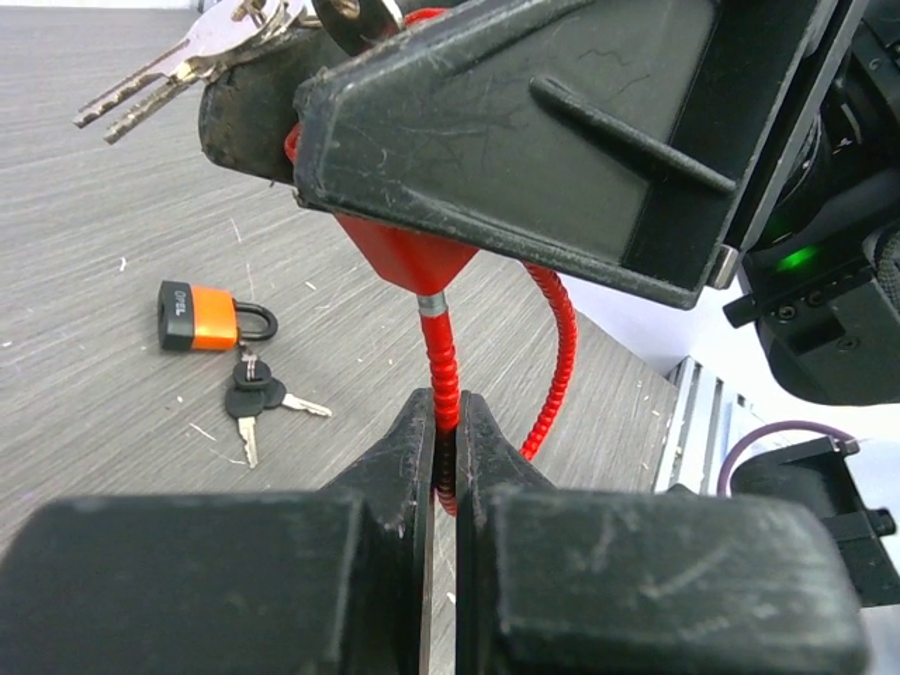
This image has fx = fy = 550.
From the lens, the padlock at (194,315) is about 333 mm away.
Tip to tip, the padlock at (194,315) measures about 73 mm.
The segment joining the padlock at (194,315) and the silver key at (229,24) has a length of 289 mm.
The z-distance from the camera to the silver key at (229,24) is 74 mm.
